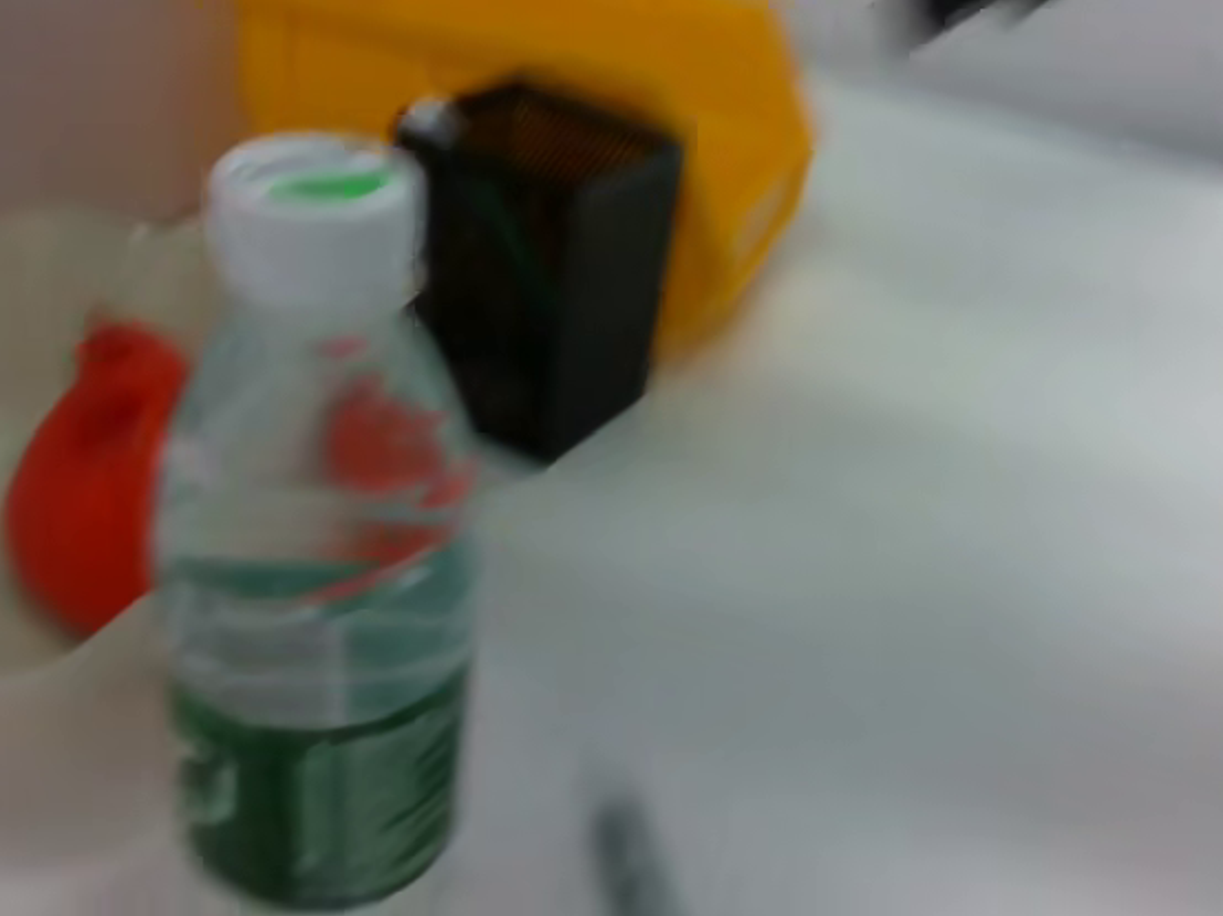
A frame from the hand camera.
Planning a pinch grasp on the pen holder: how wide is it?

approx. 8.5 centimeters

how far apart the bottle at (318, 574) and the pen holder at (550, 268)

approx. 20.8 centimeters

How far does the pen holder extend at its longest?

approx. 13.0 centimeters

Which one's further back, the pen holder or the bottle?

the pen holder

